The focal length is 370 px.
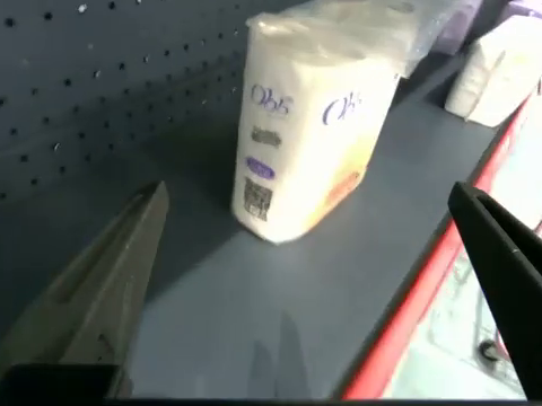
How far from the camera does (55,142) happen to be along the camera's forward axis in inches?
13.00

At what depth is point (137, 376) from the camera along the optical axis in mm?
225

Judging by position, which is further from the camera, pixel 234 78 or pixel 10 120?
pixel 234 78

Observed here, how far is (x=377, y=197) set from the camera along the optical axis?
1.245 ft

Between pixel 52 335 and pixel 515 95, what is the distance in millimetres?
562

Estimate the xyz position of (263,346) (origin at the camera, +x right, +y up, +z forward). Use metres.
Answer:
(-0.005, -0.098, 0.251)

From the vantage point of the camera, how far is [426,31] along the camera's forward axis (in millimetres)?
250

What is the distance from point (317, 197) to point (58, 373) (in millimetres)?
248

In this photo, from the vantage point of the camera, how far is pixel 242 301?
272 mm

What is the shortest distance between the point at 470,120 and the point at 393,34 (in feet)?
1.12

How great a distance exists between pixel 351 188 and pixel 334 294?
120 millimetres

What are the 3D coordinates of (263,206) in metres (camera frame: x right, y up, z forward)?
(-0.006, -0.004, 0.293)

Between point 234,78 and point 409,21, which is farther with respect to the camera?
point 234,78

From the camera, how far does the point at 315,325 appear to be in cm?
26.9

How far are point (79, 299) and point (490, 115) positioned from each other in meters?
0.55

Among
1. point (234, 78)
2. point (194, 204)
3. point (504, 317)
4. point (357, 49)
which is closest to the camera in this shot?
point (504, 317)

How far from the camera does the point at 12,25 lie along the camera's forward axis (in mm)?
270

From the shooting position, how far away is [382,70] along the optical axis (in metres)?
0.24

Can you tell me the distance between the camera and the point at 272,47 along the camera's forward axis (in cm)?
21.2

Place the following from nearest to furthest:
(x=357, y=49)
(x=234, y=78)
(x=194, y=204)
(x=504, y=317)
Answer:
(x=504, y=317), (x=357, y=49), (x=194, y=204), (x=234, y=78)

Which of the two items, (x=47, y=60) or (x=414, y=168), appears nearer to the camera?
(x=47, y=60)

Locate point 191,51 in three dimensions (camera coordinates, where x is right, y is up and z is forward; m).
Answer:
(-0.084, 0.160, 0.400)

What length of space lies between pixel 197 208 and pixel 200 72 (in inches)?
6.88
